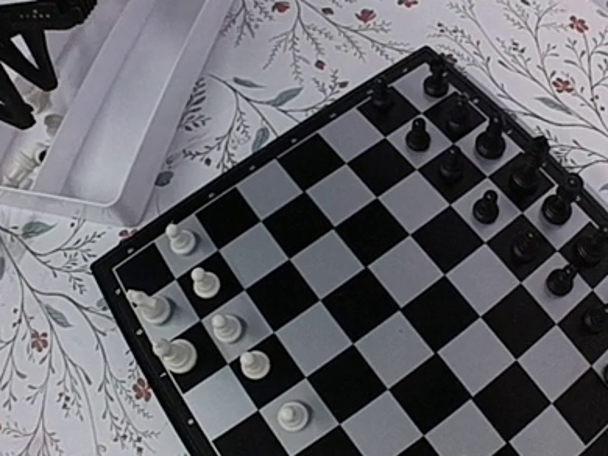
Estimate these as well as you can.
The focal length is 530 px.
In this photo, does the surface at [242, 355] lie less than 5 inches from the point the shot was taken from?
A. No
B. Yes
A
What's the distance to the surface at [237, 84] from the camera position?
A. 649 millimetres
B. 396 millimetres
B
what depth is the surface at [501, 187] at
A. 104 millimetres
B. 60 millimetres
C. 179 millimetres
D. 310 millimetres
D
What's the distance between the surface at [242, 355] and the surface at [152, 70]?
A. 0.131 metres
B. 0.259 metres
B
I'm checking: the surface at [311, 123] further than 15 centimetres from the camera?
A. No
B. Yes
B
